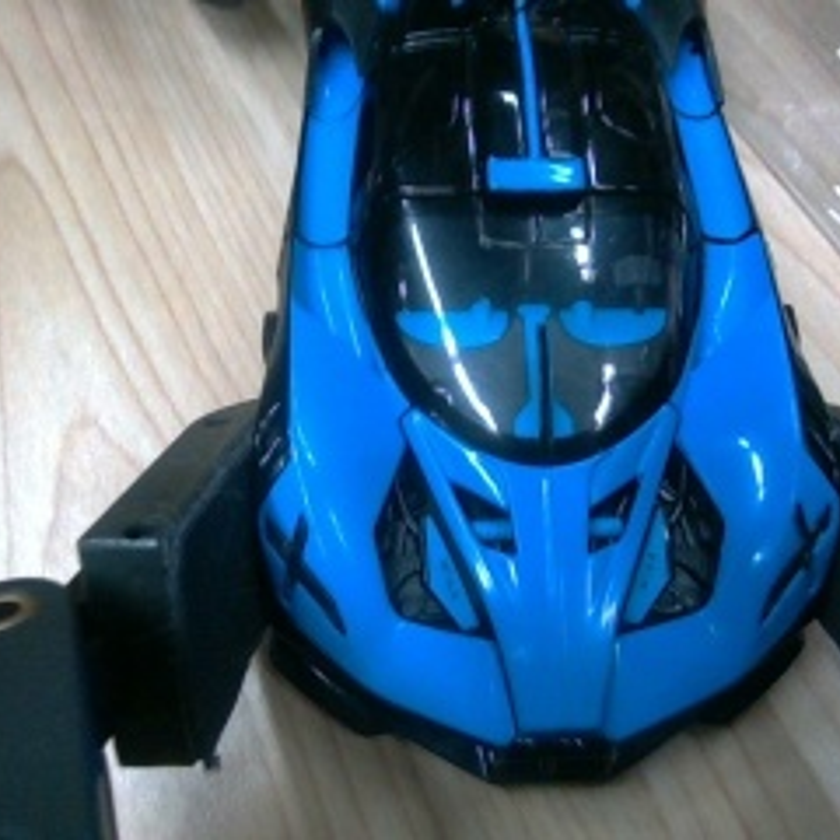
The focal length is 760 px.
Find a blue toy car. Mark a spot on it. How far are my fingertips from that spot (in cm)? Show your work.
Where the fingertips would meet: at (521, 463), depth ≈ 11.2 cm
Blue toy car: at (547, 467), depth ≈ 7.4 cm
Ahead = object depth - fingertip depth = 7.4 - 11.2 = -3.8 cm
Right of the fingertips ≈ 0.0 cm
Down from the fingertips ≈ -0.2 cm
Distance = √(ahead² + right² + down²) = √((-3.8)² + 0.0² + (-0.2)²) = 3.8 cm
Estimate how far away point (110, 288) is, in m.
0.125
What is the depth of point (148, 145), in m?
0.139
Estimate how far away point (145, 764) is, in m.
0.068
